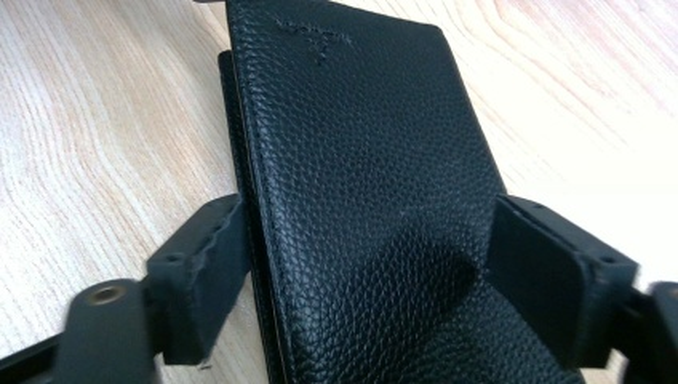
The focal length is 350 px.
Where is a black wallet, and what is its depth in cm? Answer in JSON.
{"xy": [370, 184], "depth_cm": 9.2}
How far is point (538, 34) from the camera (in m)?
0.184
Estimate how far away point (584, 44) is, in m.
0.188
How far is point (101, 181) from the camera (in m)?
0.116
